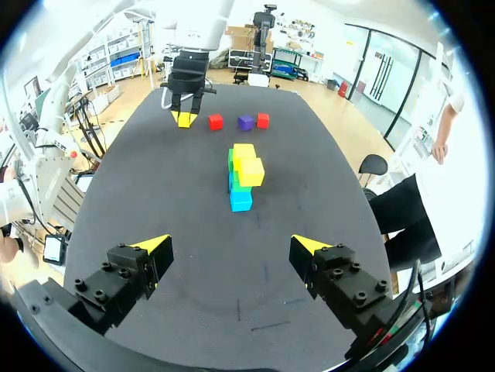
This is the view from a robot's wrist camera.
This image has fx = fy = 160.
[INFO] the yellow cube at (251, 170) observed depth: 217 mm
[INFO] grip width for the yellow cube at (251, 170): 33 mm
